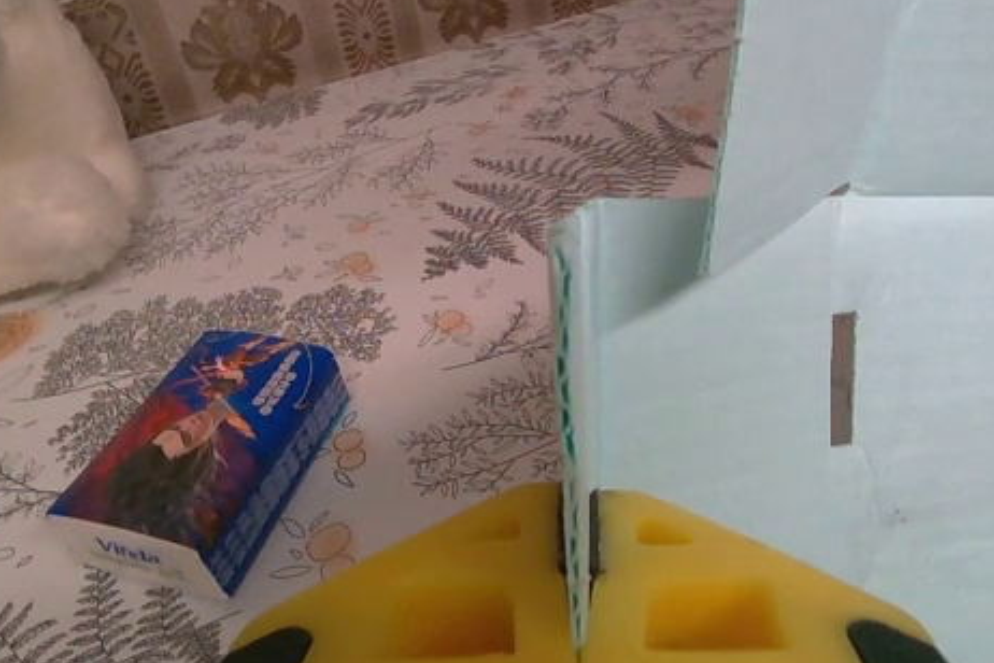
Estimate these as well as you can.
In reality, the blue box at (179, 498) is 5.3 centimeters wide.
